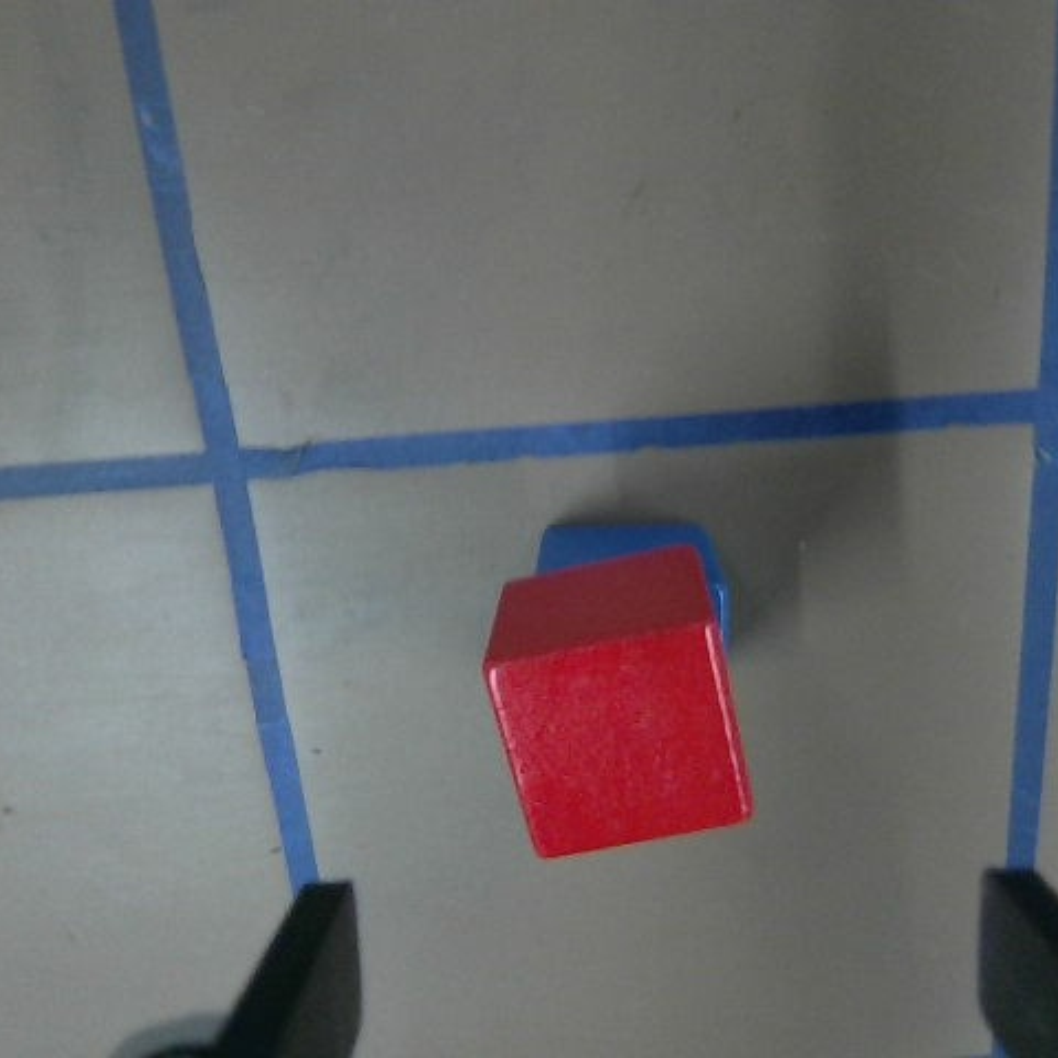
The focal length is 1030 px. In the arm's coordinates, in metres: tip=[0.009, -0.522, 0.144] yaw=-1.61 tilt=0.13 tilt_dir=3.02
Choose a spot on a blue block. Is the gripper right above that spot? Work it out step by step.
Blue block: pixel (569, 545)
Going straight down, the gripper lands at: (645, 738)
Gap right in the image ≈ -0.018 m
Gap up in the image ≈ 0.020 m
Image right, in the arm's axes = (cos(yaw), sin(yaw)) = (cos(-1.61), sin(-1.61)) = (-0.039, -0.999)
Image up, in the arm's axes = (-sin(yaw), cos(yaw)) = (0.999, -0.039)
Move = gap right · image right + gap up · image up = -0.018 · (-0.039, -0.999) + 0.020 · (0.999, -0.039) = (0.021, 0.017) m
New position = tip + move = (0.009, -0.522) + (0.021, 0.017) = (0.030, -0.505) m
Distance to move = √(0.021² + 0.017²) = 0.027 m
Lined up (within 0.02 m)? 0.027 ≥ 0.02, so no
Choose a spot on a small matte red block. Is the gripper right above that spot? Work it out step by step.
Small matte red block: pixel (605, 662)
Going straight down, the gripper lands at: (645, 738)
Gap right in the image ≈ -0.009 m
Gap up in the image ≈ 0.017 m
Image right, in the arm's axes = (cos(yaw), sin(yaw)) = (cos(-1.61), sin(-1.61)) = (-0.039, -0.999)
Image up, in the arm's axes = (-sin(yaw), cos(yaw)) = (0.999, -0.039)
Move = gap right · image right + gap up · image up = -0.009 · (-0.039, -0.999) + 0.017 · (0.999, -0.039) = (0.017, 0.008) m
New position = tip + move = (0.009, -0.522) + (0.017, 0.008) = (0.026, -0.514) m
Distance to move = √(0.017² + 0.008²) = 0.019 m
Lined up (within 0.02 m)? 0.019 < 0.02, so yes
